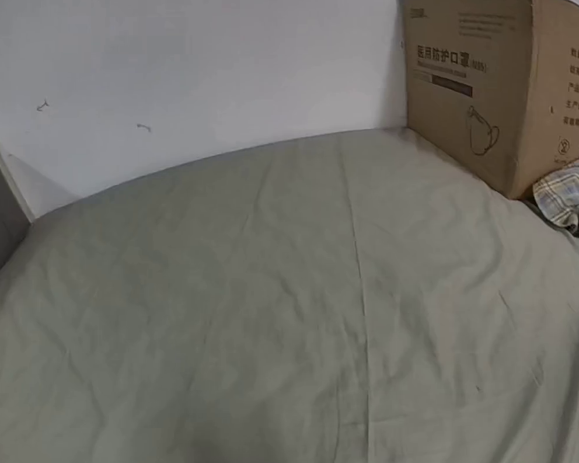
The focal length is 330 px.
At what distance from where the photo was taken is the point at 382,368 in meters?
0.360

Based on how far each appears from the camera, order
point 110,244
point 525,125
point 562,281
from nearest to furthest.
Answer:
point 562,281, point 525,125, point 110,244

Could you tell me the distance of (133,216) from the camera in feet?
2.714

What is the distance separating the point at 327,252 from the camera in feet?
1.848

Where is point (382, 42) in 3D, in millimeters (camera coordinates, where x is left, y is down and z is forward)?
(-308, -661, 1019)

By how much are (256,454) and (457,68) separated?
3.168 feet

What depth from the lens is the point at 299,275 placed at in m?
0.522

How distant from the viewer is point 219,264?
57.7cm

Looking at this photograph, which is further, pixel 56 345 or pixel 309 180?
pixel 309 180

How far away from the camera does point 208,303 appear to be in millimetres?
495

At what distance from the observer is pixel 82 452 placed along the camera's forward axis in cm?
29.6

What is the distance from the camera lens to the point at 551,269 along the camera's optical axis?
1.521ft

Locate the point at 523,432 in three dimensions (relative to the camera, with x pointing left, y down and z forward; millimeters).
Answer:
(-263, 199, 257)

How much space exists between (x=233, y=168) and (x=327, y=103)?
41.4cm

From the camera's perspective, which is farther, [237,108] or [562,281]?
[237,108]

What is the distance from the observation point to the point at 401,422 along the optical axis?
0.298 m

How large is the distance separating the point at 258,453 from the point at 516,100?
2.612ft

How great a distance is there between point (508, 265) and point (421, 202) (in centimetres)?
23.8

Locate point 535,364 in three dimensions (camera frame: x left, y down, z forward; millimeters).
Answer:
(-319, 146, 325)

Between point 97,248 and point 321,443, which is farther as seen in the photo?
point 97,248

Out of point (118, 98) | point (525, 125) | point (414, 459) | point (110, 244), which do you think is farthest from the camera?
point (118, 98)

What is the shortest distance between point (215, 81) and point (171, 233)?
59.3 cm

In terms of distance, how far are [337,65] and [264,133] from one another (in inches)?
13.55
